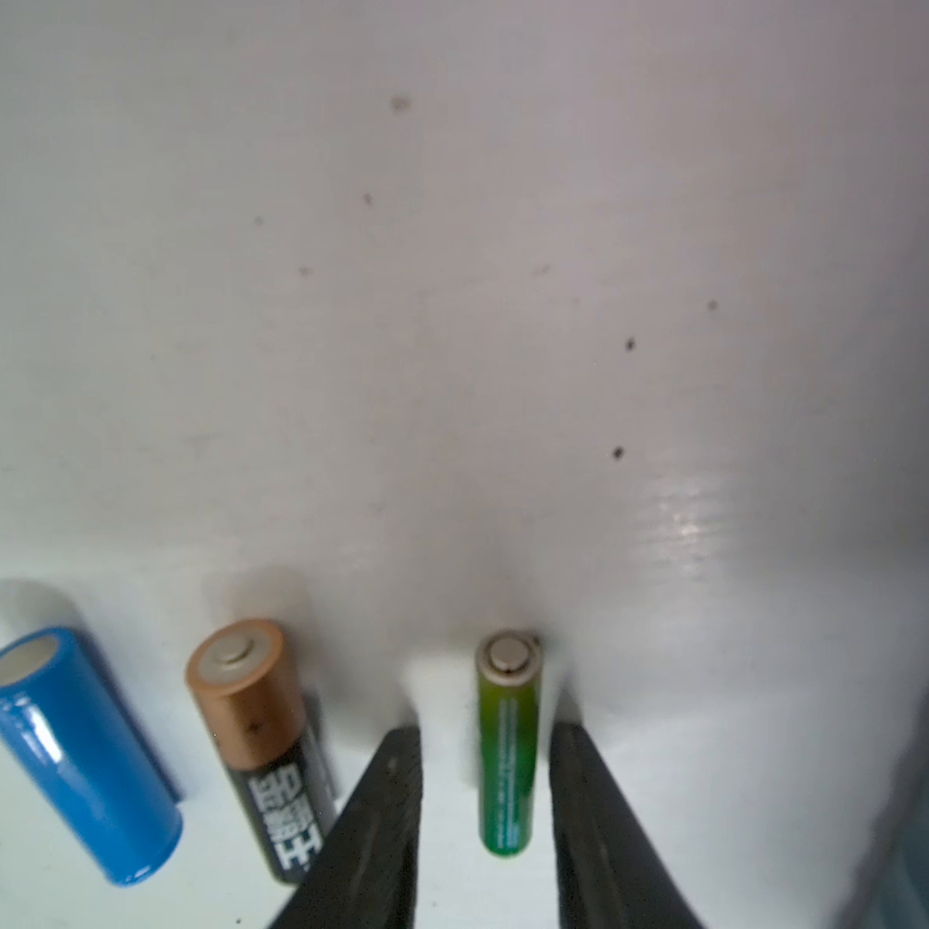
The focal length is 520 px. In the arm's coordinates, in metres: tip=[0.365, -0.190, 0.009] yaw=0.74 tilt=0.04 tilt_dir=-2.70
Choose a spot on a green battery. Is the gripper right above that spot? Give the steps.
Green battery: at (509, 740)
Spot straight below the gripper: (492, 753)
Offset right in the image ≈ 0.003 m
Offset up in the image ≈ 0.016 m
Image right, in the arm's axes = (cos(yaw), sin(yaw)) = (cos(0.74), sin(0.74)) = (0.738, 0.674)
Image up, in the arm's axes = (-sin(yaw), cos(yaw)) = (-0.674, 0.738)
Move = offset right × image right + offset up × image up = 0.003 × (0.738, 0.674) + 0.016 × (-0.674, 0.738) = (-0.009, 0.014) m
Target = tip + move = (0.365, -0.190) + (-0.009, 0.014) = (0.356, -0.176) m
Length of the move = √((-0.009)² + 0.014²) = 0.017 m
Lined up (within 0.02 m)? 0.017 < 0.02, so yes
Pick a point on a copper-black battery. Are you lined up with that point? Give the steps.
Copper-black battery: at (262, 740)
Spot straight below the gripper: (492, 753)
Offset right in the image ≈ -0.034 m
Offset up in the image ≈ 0.018 m
Image right, in the arm's axes = (cos(yaw), sin(yaw)) = (cos(0.74), sin(0.74)) = (0.738, 0.674)
Image up, in the arm's axes = (-sin(yaw), cos(yaw)) = (-0.674, 0.738)
Move = offset right × image right + offset up × image up = -0.034 × (0.738, 0.674) + 0.018 × (-0.674, 0.738) = (-0.037, -0.010) m
Target = tip + move = (0.365, -0.190) + (-0.037, -0.010) = (0.328, -0.200) m
Length of the move = √((-0.037)² + (-0.010)²) = 0.038 m
Lined up (within 0.02 m)? 0.038 ≥ 0.02, so no
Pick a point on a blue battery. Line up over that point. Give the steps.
Blue battery: at (77, 755)
Spot straight below the gripper: (492, 753)
Offset right in the image ≈ -0.066 m
Offset up in the image ≈ 0.010 m
Image right, in the arm's axes = (cos(yaw), sin(yaw)) = (cos(0.74), sin(0.74)) = (0.738, 0.674)
Image up, in the arm's axes = (-sin(yaw), cos(yaw)) = (-0.674, 0.738)
Move = offset right × image right + offset up × image up = -0.066 × (0.738, 0.674) + 0.010 × (-0.674, 0.738) = (-0.055, -0.037) m
Target = tip + move = (0.365, -0.190) + (-0.055, -0.037) = (0.310, -0.227) m
Length of the move = √((-0.055)² + (-0.037)²) = 0.066 m
Lined up to begin with (within 0.02 m)? 0.066 ≥ 0.02, so no
